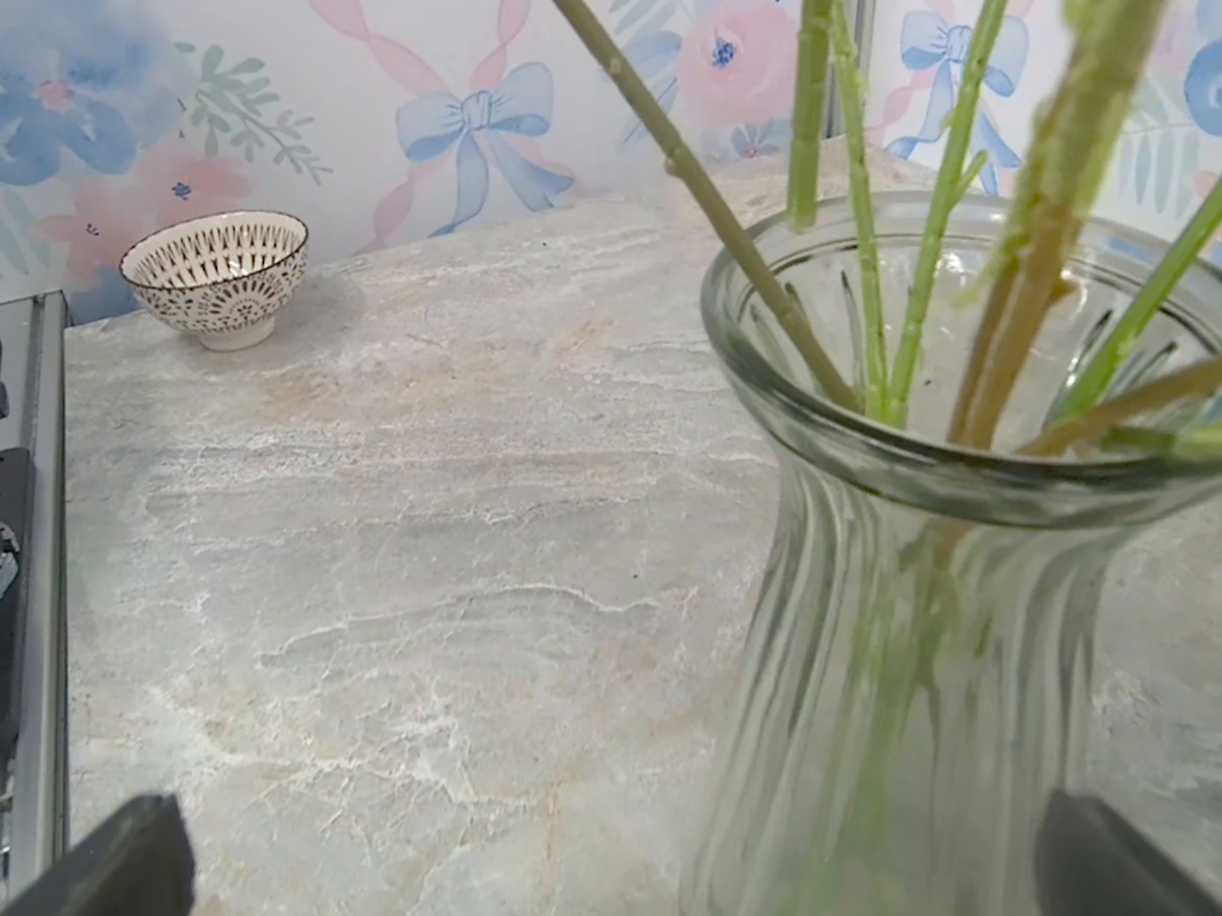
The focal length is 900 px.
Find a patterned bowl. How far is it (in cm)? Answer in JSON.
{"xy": [212, 306], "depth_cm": 54.8}
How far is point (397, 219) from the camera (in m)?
0.770
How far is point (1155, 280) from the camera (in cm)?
17.0
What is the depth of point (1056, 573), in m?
0.158
